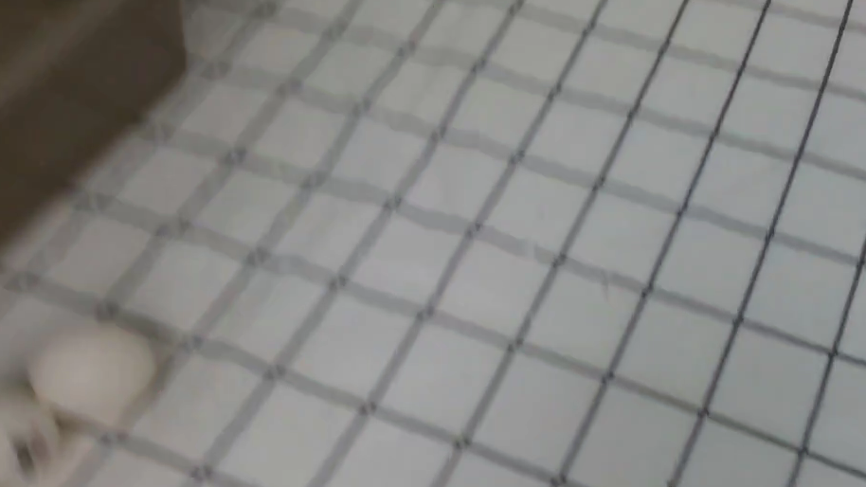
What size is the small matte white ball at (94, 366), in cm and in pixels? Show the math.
Real size ~ 4.5 cm
Endpoints: (56, 410), (127, 331)
Size in pixels = sqrt((127 - 56)**2 + (410 - 331)**2) = 106 px
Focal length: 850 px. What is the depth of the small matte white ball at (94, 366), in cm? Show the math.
Distance = focal length * real size / size in pixels = 850 * 4.5 / 106 = 36.1 cm
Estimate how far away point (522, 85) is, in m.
0.507
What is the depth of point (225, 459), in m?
0.370
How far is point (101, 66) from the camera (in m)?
0.428
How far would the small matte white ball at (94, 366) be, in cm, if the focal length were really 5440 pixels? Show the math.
Distance = focal length * real size / size in pixels = 5440 * 4.5 / 106 = 230.9 cm
